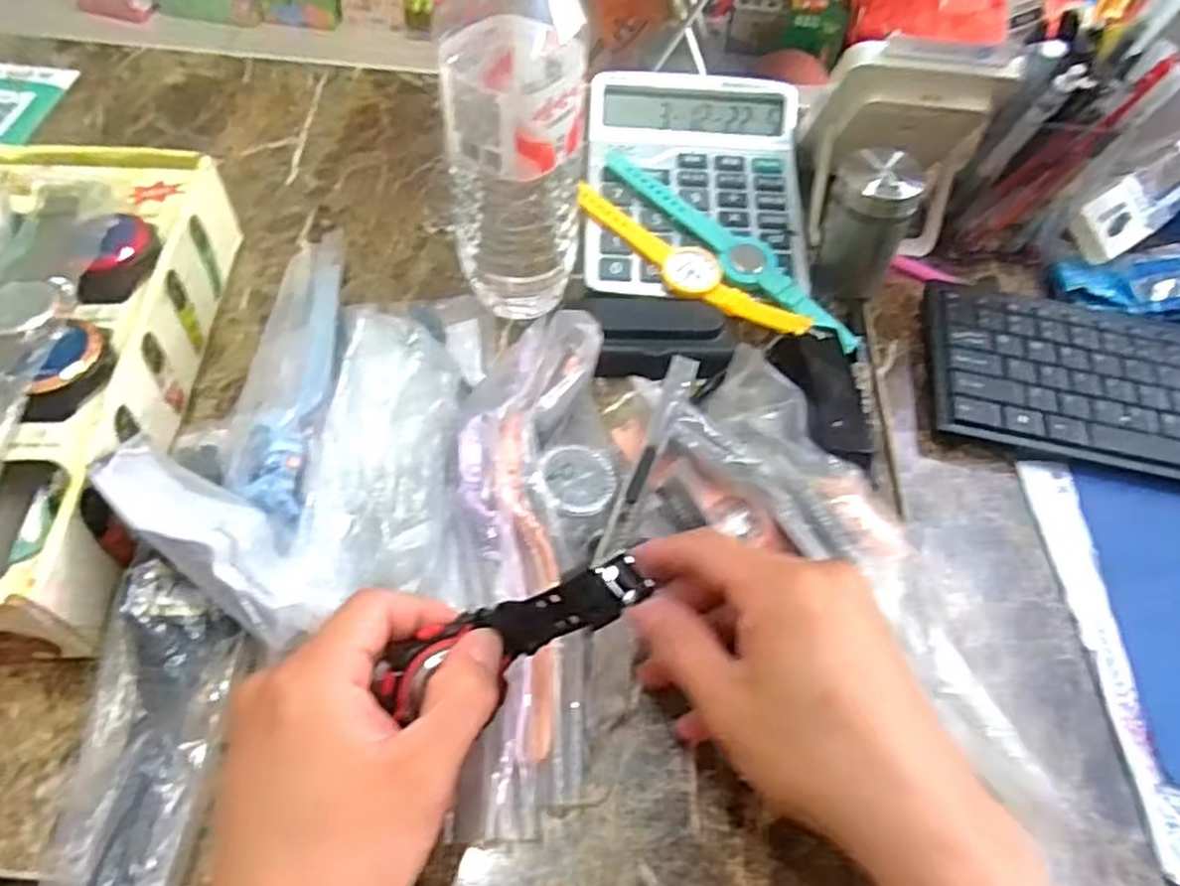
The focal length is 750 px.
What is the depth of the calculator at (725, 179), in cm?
49.2
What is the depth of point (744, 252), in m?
0.456
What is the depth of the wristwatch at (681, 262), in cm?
45.2
